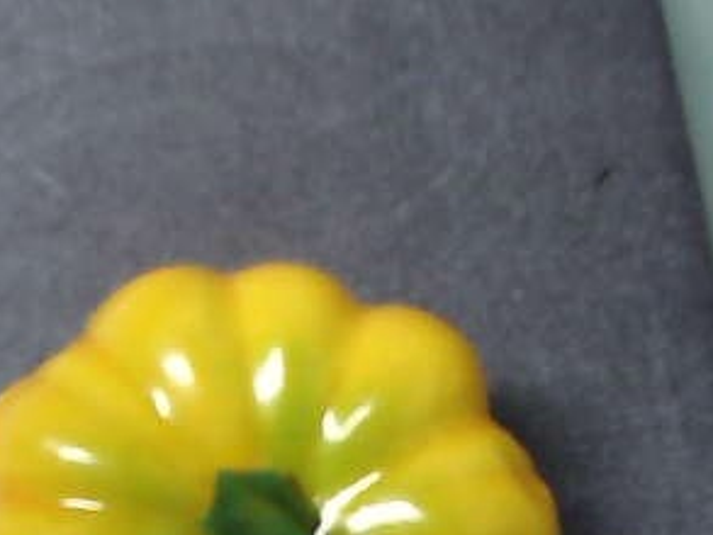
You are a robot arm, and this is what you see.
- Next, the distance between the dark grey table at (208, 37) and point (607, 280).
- 8.5 centimetres
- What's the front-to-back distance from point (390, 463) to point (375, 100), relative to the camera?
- Looks like 7.1 centimetres.
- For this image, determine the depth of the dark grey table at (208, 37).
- Roughly 20.6 centimetres.
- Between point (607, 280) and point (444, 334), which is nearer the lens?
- point (444, 334)
